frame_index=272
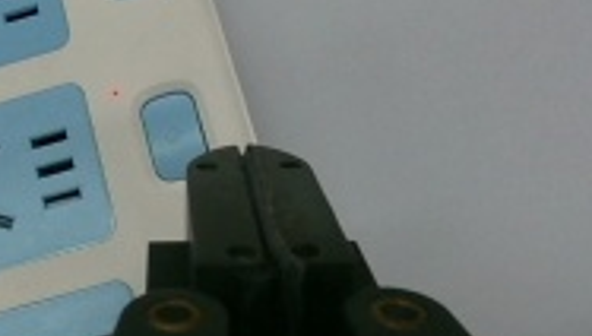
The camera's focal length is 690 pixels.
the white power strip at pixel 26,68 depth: 13.7 cm.
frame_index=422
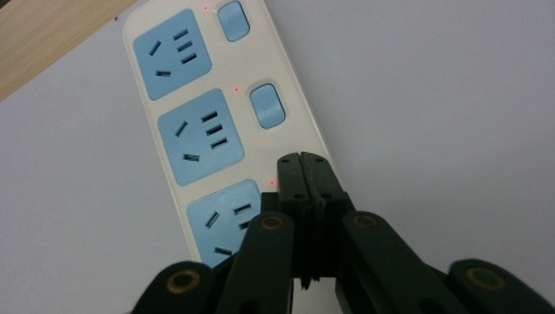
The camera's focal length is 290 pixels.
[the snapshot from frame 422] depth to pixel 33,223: 18.0 cm.
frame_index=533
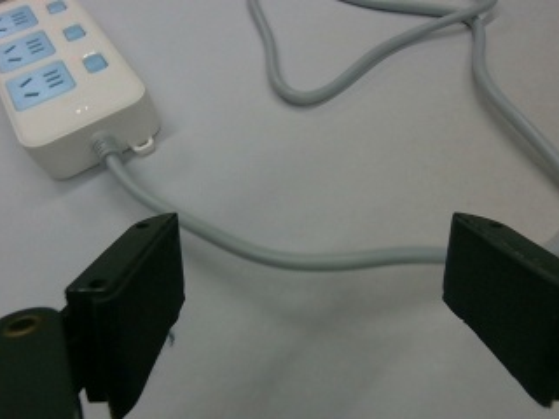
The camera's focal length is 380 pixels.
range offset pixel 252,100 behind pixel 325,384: 9.4 cm.
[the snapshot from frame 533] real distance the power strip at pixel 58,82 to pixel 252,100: 11.3 cm.
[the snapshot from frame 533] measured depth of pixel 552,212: 18.7 cm.
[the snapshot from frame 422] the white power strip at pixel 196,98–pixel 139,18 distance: 5.3 cm.
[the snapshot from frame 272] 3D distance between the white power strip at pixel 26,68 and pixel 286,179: 7.0 cm.
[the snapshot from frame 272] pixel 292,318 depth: 7.9 cm.
